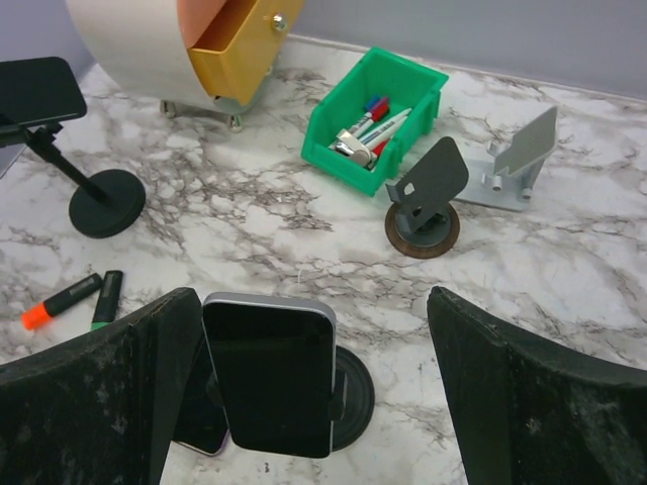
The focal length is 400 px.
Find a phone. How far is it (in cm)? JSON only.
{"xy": [270, 343], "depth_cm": 20.8}
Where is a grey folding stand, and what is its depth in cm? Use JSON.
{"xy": [501, 184], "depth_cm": 51.3}
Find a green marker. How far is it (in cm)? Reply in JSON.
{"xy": [108, 297], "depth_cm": 50.5}
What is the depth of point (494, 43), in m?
0.578
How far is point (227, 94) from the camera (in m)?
0.500
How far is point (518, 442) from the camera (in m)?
0.078
